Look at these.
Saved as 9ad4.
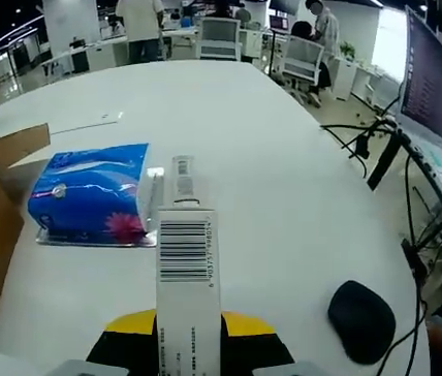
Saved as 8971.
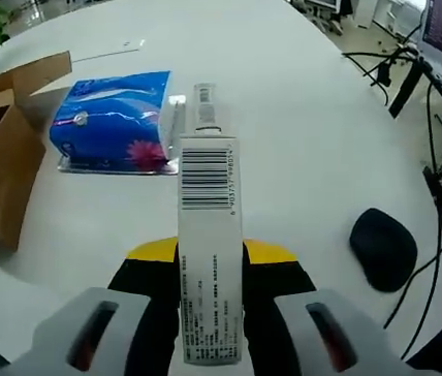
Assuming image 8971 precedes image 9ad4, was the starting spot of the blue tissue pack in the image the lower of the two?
no
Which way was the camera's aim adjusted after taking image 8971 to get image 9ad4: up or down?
up
